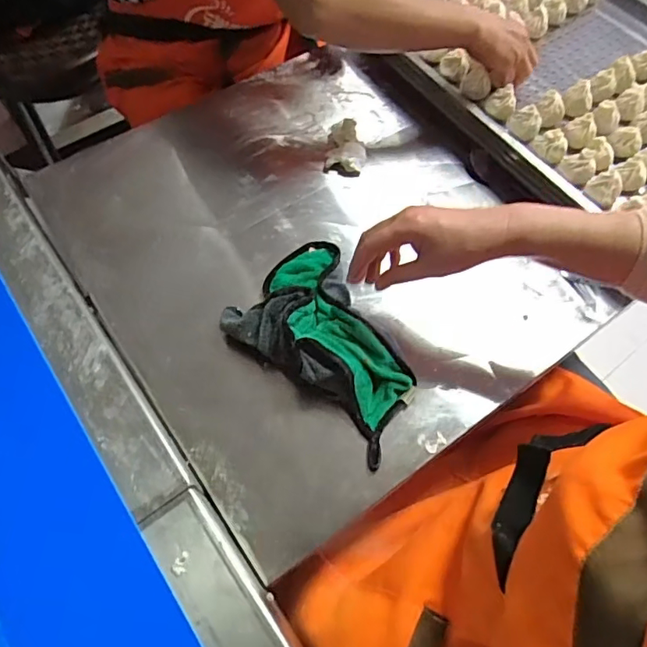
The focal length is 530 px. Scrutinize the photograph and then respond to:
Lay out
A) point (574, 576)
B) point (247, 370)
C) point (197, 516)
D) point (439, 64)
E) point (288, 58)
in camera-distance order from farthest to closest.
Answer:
point (288, 58)
point (439, 64)
point (247, 370)
point (197, 516)
point (574, 576)

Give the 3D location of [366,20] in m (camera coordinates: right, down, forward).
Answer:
(0.049, -0.342, 0.594)

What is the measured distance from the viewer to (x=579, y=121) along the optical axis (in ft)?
2.175

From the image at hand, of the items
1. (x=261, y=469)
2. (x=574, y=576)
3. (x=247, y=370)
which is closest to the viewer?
(x=574, y=576)

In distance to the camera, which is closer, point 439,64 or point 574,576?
point 574,576

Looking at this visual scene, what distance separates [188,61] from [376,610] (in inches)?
30.59

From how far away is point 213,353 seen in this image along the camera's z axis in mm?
579

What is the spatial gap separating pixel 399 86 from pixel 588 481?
0.645 meters

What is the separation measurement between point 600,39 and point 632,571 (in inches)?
32.24

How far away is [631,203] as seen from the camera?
0.608m

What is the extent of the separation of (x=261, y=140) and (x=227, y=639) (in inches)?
24.13

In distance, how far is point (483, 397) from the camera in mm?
555

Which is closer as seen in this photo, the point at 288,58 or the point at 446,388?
the point at 446,388

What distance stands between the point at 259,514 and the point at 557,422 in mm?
343

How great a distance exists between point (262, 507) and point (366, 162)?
464 mm

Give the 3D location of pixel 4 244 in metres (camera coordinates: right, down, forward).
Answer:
(-0.360, -0.089, 0.593)

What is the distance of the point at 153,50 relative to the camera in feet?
2.621

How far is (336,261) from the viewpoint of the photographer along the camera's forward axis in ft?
2.007

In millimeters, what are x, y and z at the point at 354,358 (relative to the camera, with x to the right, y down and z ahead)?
(31, 35, 531)

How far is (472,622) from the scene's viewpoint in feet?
1.375

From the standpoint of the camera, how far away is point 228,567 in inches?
16.99

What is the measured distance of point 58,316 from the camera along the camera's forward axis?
54.5 centimetres

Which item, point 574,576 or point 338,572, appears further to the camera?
point 338,572
